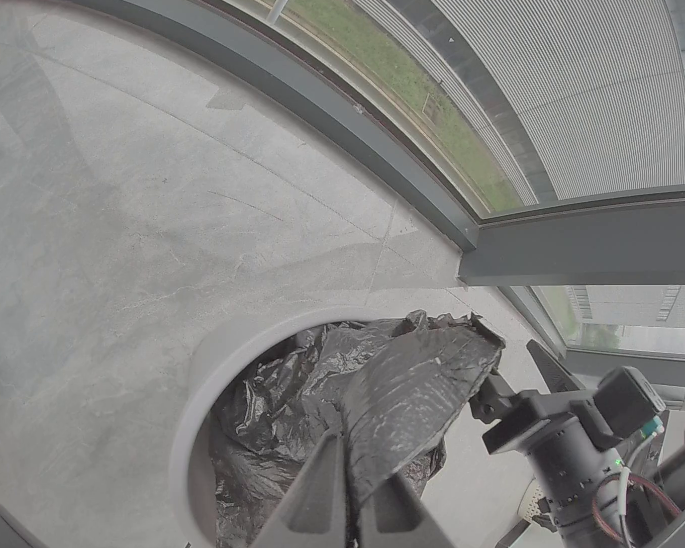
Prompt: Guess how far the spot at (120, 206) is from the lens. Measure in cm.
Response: 26.6 cm.

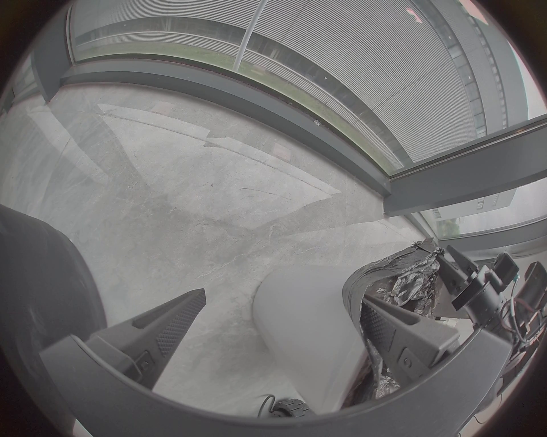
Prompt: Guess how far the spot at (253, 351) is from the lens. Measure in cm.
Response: 24.7 cm.

